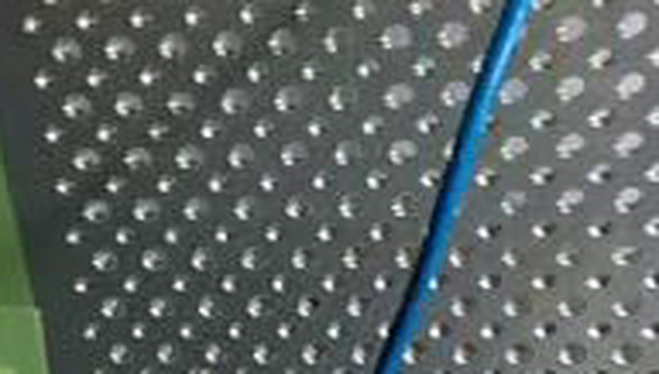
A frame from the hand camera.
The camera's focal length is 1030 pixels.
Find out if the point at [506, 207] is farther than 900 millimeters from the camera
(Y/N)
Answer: N
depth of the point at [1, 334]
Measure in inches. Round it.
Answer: It's 17 inches away.
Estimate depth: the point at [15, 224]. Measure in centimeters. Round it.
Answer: 41 centimeters from the camera.
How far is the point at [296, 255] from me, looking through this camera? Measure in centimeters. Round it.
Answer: The depth is 40 centimeters.
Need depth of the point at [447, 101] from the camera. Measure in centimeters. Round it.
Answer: The point at [447, 101] sits about 37 centimeters away.
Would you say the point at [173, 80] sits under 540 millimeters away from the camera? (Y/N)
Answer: Y
